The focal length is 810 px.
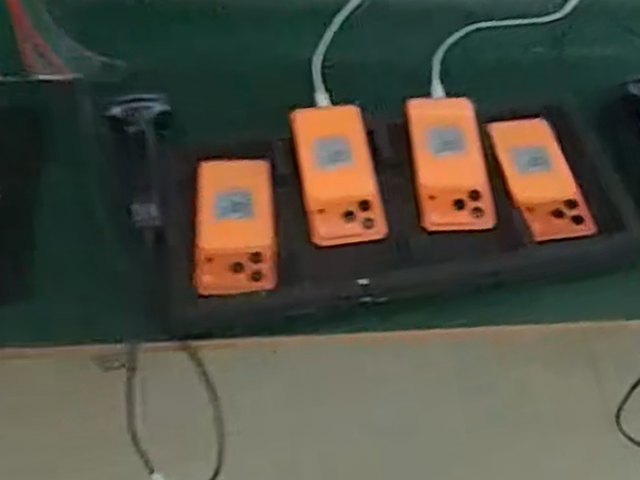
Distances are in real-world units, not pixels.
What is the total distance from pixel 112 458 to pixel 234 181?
2.480ft

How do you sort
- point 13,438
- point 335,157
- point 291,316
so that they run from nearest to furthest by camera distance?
point 291,316 < point 335,157 < point 13,438

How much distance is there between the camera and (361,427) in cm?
149.4

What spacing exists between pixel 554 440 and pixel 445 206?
0.78 metres

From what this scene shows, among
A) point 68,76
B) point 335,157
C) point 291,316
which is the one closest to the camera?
point 291,316

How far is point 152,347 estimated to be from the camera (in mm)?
771

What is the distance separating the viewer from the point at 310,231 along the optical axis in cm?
82.4

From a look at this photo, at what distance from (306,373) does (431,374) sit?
224 mm

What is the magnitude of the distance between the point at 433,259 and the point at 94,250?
1.107 ft

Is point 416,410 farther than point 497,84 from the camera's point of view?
Yes

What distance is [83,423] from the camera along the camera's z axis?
4.652ft

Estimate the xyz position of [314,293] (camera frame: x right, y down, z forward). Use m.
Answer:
(-0.005, 0.050, 0.779)

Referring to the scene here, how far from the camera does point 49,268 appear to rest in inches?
31.57

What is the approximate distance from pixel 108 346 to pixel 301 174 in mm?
257

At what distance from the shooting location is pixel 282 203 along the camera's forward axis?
33.31 inches

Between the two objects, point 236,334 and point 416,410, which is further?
point 416,410

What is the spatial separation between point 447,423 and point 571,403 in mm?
221

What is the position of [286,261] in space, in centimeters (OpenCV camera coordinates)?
(-3.2, 2.1, 80.9)

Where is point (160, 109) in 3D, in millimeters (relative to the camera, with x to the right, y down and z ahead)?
(-167, -137, 842)

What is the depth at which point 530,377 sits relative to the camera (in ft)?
4.78

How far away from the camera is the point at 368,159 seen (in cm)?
84.7

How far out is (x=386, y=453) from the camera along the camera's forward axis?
4.913 feet
